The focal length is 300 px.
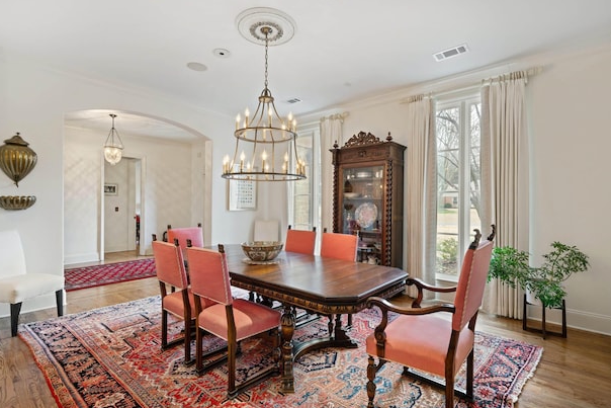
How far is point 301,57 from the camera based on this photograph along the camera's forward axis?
3.25 metres

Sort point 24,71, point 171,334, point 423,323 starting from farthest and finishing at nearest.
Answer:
point 24,71 → point 171,334 → point 423,323

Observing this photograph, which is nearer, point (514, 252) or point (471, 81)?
point (514, 252)

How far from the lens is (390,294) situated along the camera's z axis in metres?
2.05

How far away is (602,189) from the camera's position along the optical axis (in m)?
2.89

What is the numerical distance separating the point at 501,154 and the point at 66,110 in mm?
5093

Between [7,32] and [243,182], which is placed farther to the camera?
[243,182]

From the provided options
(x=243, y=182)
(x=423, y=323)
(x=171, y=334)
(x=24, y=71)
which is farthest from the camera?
(x=243, y=182)

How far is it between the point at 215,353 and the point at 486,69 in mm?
4032

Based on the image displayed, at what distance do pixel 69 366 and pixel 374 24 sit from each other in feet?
12.1

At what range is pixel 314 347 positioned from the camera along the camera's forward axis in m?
2.55

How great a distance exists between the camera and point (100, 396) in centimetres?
196

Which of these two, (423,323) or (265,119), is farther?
(265,119)

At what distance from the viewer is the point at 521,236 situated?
3.24 m

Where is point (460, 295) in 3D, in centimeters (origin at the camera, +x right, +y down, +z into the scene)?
(80, 47, 155)

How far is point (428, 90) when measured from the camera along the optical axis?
12.9 feet

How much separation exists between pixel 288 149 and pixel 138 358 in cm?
395

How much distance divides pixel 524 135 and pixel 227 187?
172 inches

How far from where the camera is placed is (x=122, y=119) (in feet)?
18.7

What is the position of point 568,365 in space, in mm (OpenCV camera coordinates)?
(2045, 1261, 2319)

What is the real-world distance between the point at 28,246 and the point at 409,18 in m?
4.61

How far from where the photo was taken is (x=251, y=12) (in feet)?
8.21

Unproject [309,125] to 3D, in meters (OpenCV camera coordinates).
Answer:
(0.07, -1.37, 5.31)
